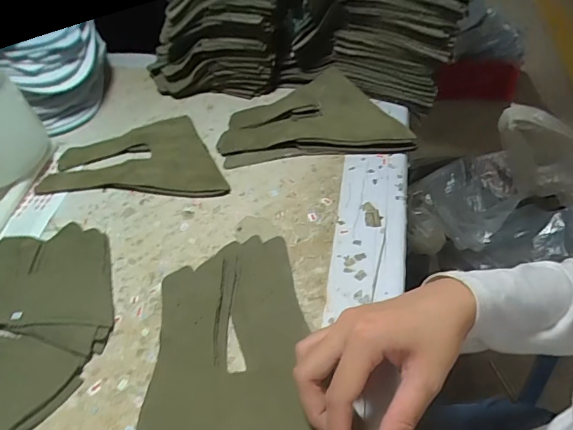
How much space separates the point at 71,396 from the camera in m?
0.313

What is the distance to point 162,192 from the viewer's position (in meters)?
0.459

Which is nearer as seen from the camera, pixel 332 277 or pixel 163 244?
pixel 332 277

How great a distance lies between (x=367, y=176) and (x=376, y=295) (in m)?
0.147

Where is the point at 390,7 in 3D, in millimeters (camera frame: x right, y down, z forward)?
(112, -224, 462)

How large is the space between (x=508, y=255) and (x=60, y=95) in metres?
0.623

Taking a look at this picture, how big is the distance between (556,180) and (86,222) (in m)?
0.570

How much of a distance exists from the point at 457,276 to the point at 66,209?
388 millimetres

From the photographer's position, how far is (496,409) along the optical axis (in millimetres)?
461

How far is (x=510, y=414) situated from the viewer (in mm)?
445

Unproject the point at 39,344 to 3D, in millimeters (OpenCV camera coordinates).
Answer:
(-197, 104, 341)

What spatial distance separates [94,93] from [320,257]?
1.284 ft

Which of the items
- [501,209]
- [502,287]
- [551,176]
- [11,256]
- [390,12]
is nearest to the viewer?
[502,287]

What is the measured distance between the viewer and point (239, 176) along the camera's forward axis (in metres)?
0.468

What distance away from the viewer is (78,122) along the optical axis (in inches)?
22.52

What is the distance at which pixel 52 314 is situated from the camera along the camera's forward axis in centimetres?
35.7

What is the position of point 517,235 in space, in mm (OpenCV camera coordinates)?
(314, 28, 580)

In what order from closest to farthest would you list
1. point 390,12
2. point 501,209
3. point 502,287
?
point 502,287, point 390,12, point 501,209

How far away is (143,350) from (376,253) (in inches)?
8.29

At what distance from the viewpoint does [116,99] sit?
60.6 cm

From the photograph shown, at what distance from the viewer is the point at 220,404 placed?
0.293 m

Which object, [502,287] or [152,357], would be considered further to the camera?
[152,357]

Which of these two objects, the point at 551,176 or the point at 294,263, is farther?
the point at 551,176
